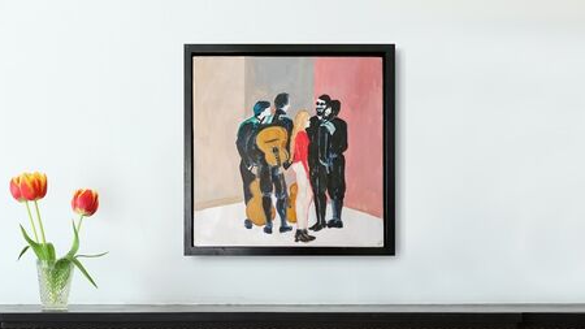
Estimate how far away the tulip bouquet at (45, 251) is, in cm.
203.1
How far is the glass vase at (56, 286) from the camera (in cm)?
201.4
